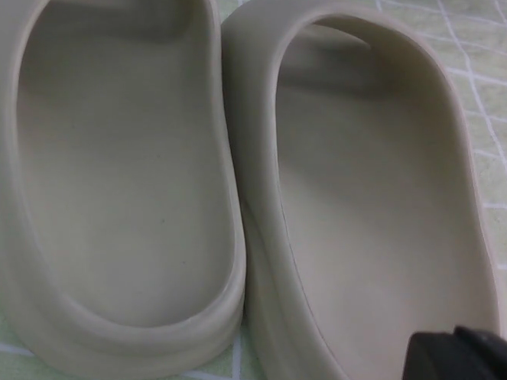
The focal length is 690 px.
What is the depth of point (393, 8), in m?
0.467
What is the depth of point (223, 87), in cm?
29.7
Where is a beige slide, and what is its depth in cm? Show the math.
Position in the image: (362, 184)
Endpoints: (245, 235), (480, 211)
Span in the image = sqrt((480 - 245)^2 + (235 - 211)^2) = 236 px
Physical span: about 9.4 cm
Distance = focal length * physical span / span in the image = 690 * 9.4 / 236 = 27.5 cm
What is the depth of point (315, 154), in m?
0.309
